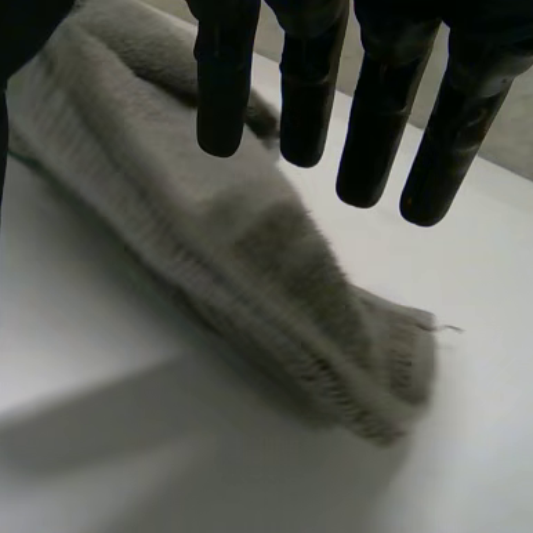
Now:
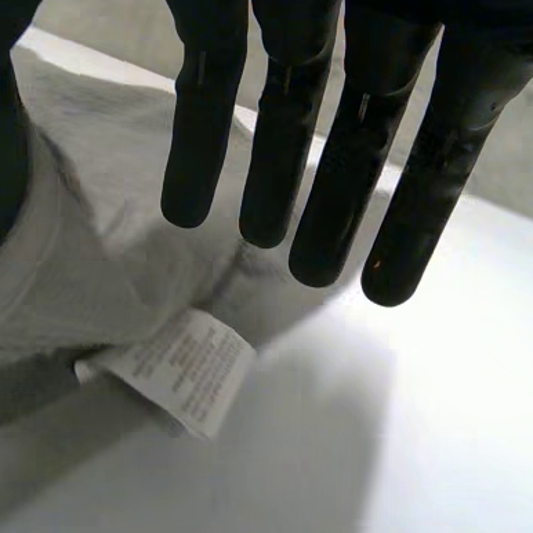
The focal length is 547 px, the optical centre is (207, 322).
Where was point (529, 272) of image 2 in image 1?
out of view
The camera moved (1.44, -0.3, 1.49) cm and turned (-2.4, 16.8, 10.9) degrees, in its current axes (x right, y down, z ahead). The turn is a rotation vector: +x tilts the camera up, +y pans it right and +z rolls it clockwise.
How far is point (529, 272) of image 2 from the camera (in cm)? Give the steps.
Match in image 1: out of view, so can't triangulate
Depth ≈ 47.1 cm
